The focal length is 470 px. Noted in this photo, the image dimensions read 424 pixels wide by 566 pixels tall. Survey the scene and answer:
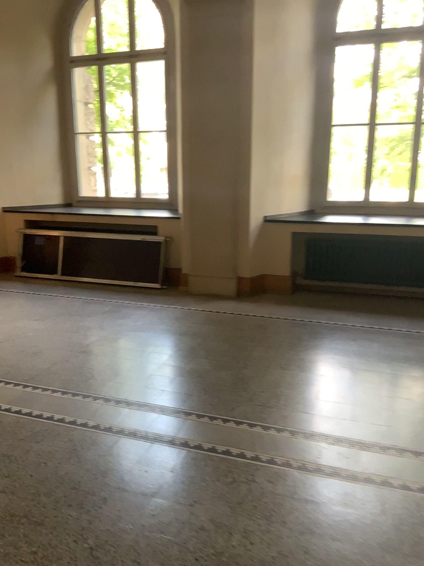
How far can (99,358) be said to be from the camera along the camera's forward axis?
12.3 ft

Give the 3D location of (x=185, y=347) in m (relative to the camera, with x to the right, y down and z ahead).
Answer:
(-0.22, 0.60, 4.01)

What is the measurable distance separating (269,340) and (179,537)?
2.37 m

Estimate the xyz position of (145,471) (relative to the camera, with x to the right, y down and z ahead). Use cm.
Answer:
(-33, 97, 235)

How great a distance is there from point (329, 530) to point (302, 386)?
1.33 m

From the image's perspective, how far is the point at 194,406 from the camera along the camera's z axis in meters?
3.00

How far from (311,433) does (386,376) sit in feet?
3.36

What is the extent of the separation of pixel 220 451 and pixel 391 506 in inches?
33.9

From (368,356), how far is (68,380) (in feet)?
7.62

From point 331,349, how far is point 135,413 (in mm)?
1816

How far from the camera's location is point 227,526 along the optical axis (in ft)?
6.55

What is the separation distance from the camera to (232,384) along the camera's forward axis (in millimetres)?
3309

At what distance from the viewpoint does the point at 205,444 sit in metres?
2.58

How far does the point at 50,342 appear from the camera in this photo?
406 centimetres

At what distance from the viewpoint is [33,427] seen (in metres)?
2.75

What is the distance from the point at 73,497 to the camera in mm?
2154

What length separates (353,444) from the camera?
258 centimetres

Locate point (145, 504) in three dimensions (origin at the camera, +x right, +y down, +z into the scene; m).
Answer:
(-0.29, 1.02, 2.12)
